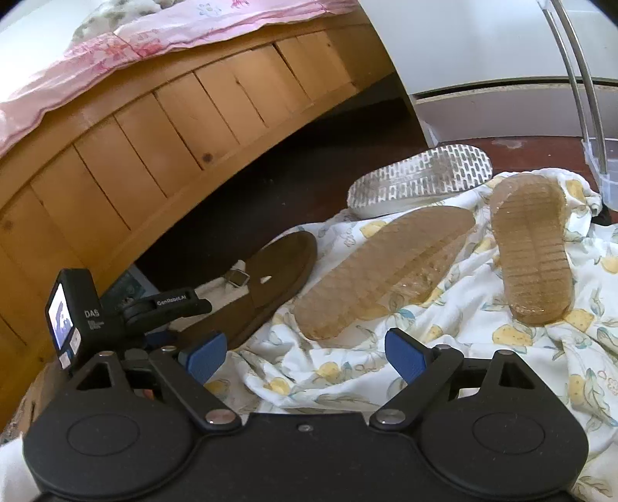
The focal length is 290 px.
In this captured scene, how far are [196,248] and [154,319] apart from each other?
56.5 cm

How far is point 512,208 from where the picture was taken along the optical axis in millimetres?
264

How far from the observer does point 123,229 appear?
0.329 meters

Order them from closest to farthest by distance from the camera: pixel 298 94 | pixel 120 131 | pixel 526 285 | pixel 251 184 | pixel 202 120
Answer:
pixel 526 285 < pixel 120 131 < pixel 202 120 < pixel 298 94 < pixel 251 184

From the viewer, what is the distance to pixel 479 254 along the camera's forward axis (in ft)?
0.875

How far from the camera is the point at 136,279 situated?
18.35 inches

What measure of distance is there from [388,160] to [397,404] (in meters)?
0.640

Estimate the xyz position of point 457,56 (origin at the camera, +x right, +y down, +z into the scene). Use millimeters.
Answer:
(274, -386, 364)

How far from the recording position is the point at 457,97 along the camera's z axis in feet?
1.410

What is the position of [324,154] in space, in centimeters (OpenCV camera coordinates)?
(5.6, -36.0, 86.7)

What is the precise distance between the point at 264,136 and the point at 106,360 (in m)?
0.465

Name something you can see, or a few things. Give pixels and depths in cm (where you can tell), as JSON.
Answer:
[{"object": "white cabinet", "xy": [483, 46]}, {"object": "floral cloth", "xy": [579, 348]}, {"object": "white-soled shoe", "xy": [421, 174], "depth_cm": 38.9}, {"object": "clear plastic bin", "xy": [612, 162]}]

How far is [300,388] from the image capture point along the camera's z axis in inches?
9.29

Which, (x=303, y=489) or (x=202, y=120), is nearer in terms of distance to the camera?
(x=303, y=489)

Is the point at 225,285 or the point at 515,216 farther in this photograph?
the point at 225,285

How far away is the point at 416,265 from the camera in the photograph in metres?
0.276

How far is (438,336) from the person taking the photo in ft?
0.716

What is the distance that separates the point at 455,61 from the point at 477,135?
17.4 centimetres
